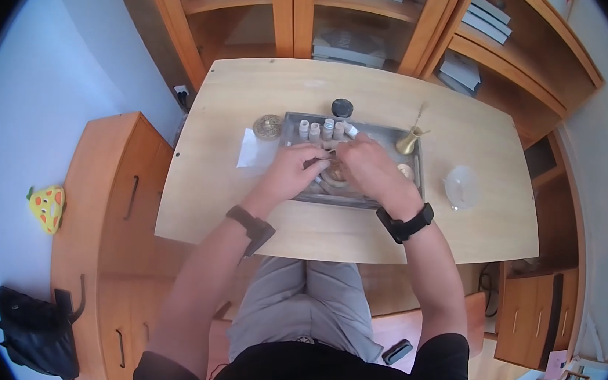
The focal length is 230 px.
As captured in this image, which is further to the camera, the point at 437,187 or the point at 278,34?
the point at 278,34

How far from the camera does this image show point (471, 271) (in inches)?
41.01

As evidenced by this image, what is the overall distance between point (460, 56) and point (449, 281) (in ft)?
2.586

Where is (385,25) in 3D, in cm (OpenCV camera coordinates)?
(31.3, -65.5, 67.3)

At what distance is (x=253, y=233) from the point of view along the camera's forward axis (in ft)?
1.140

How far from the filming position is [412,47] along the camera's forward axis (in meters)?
0.487

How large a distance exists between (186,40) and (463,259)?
960mm

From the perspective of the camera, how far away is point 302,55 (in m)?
0.591

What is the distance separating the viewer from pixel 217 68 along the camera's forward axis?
1.839 ft

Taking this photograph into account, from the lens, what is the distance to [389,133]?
1.624 feet

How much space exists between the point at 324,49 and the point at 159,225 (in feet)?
2.442

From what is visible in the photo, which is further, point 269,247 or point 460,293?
point 269,247

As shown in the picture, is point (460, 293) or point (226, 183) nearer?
point (460, 293)

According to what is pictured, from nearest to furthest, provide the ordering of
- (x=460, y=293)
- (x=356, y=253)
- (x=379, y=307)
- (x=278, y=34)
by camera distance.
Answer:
(x=460, y=293) → (x=356, y=253) → (x=278, y=34) → (x=379, y=307)

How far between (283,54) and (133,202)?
0.731 metres

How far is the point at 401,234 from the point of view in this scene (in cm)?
31.6

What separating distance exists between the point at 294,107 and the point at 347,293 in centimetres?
49.0

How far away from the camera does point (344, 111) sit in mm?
470

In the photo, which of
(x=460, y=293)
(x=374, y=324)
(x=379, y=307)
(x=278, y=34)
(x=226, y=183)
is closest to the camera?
(x=460, y=293)

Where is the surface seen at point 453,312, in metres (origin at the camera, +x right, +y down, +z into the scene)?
(0.225, 0.183, 0.249)

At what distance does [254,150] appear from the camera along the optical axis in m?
0.475

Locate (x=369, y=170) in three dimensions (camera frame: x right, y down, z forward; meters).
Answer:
(0.094, -0.029, 0.318)

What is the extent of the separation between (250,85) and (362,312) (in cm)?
66.7
